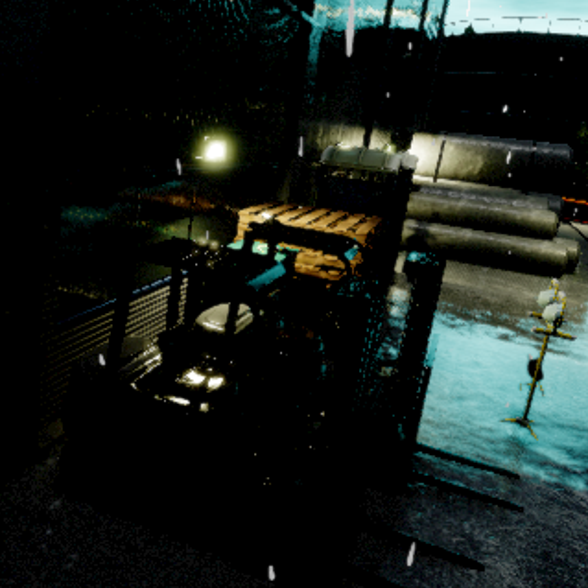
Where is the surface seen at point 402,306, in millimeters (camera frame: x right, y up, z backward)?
(2134, -223, -12363)

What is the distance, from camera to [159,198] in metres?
7.34

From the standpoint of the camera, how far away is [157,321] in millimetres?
7740

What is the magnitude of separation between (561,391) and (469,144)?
15.7 meters

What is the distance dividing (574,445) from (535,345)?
12.6 feet

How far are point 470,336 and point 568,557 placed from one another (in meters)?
5.96

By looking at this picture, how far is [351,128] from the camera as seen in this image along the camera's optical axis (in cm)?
1662

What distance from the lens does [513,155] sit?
2249 cm

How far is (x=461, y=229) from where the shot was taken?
18.0m

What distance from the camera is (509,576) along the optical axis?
16.5 ft

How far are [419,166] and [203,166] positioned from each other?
1680 centimetres

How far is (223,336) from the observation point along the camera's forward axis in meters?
6.13

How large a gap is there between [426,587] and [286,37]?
8.74 meters

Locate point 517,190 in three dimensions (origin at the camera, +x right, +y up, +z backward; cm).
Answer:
(794, 383, -2242)

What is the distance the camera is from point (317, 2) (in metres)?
10.7

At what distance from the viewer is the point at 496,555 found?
17.2 ft

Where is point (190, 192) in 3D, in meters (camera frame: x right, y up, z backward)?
(-1.49, 1.45, -8.16)
